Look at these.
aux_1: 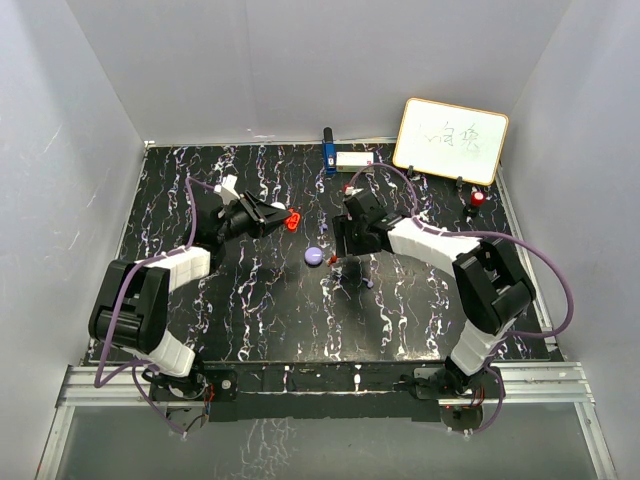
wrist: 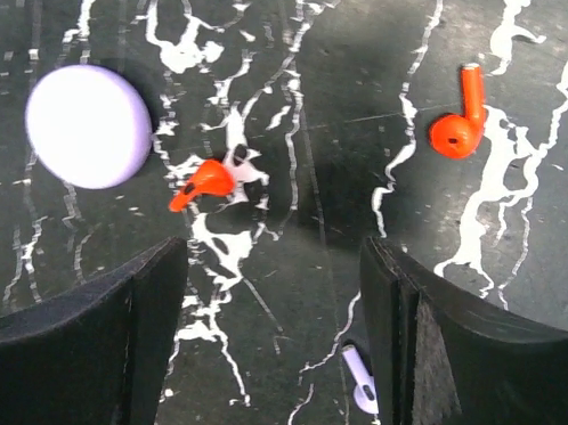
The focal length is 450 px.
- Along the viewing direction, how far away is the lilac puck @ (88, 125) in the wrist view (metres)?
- about 0.170 m
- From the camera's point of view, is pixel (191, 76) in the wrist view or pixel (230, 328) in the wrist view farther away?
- pixel (230, 328) in the wrist view
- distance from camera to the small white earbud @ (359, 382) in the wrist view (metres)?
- about 0.200 m
